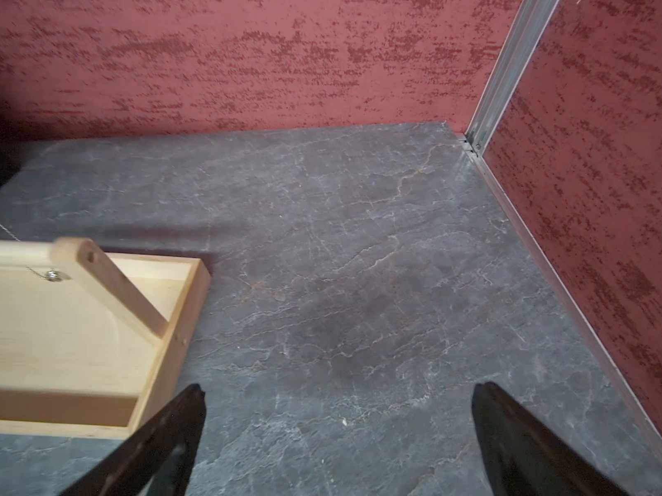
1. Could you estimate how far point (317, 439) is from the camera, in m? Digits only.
0.245
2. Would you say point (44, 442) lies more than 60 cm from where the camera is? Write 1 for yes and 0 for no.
0
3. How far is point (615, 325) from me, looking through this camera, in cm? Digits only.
32.6
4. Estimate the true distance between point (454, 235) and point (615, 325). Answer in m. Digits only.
0.207
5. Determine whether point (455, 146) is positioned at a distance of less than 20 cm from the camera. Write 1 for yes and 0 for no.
0
